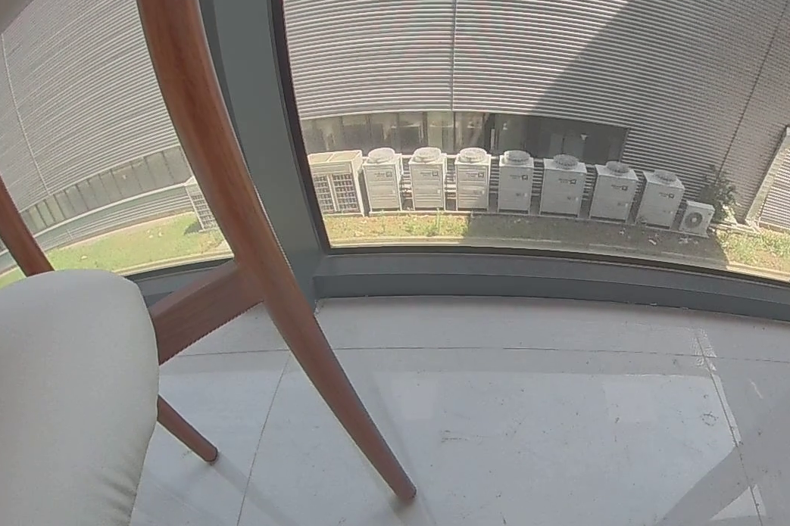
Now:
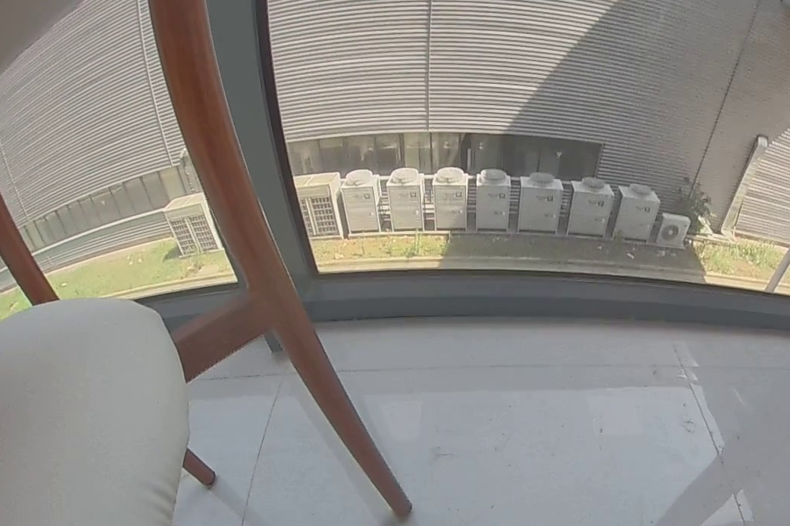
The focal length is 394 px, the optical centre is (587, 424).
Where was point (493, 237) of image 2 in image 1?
[514, 218]
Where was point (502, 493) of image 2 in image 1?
[511, 480]
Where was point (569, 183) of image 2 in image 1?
[593, 167]
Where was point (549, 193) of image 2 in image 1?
[572, 176]
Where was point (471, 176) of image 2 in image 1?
[494, 157]
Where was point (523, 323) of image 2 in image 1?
[539, 308]
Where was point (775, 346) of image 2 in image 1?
out of view
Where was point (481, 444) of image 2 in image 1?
[492, 429]
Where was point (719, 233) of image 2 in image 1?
[743, 223]
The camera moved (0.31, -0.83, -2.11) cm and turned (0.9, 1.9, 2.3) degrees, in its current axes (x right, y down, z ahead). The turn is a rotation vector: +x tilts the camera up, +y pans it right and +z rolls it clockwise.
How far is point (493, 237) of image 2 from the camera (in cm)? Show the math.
Same point in image 1: (514, 218)
Lens distortion: too large to triangulate
Depth: about 71.7 cm
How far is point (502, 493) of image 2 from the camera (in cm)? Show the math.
Same point in image 1: (511, 480)
Lens distortion: small
Corrected for the turn = (511, 480) rotated by (-0.9, -1.9, -2.3) degrees = (500, 490)
Parallax in y = 490 - 493 = -3 px, too small to triangulate
Depth: about 57.7 cm
